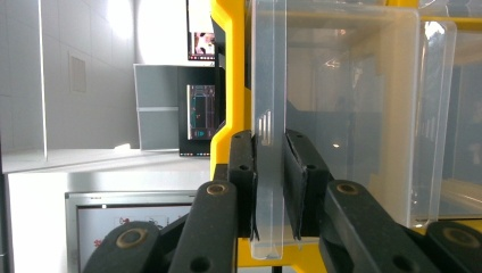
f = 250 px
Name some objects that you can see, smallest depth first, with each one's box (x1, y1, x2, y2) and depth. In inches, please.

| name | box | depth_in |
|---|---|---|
| yellow plastic rack | [210, 0, 482, 272] | 4.7 |
| computer monitor | [65, 191, 196, 272] | 48.9 |
| computer monitor | [186, 0, 215, 61] | 62.5 |
| grey partition panel | [135, 66, 177, 107] | 73.8 |
| grey partition panel | [139, 110, 178, 150] | 76.2 |

